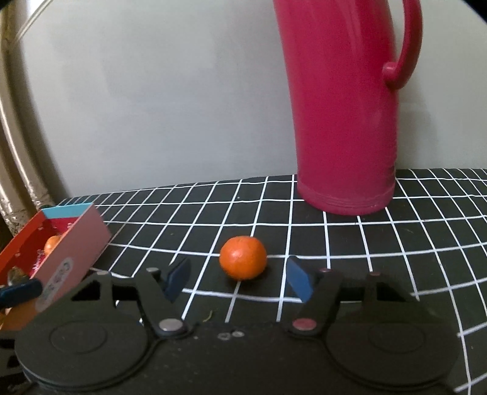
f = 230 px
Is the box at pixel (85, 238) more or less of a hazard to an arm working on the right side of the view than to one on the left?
less
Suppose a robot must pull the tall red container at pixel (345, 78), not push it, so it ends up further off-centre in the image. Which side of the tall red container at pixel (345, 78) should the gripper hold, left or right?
right
